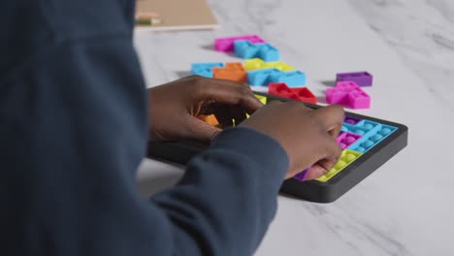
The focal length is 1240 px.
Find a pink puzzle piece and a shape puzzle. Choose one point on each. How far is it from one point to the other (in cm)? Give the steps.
Pink puzzle piece: pixel (231, 40), depth: about 132.6 cm
Shape puzzle: pixel (342, 176), depth: about 100.3 cm
Offset across the image: about 15.9 cm
Depth offset = 132.6 - 100.3 = 32.3 cm
Total distance = sqrt(offset across the image^2 + depth offset^2) = sqrt(15.9^2 + 32.3^2) = 36.0 cm
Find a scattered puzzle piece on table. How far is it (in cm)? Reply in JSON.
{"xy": [275, 78], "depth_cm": 120.8}
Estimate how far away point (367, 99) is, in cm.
115.7
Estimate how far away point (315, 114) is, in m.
1.009
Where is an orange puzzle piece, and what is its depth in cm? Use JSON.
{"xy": [231, 72], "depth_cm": 122.1}
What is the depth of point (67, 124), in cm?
75.4
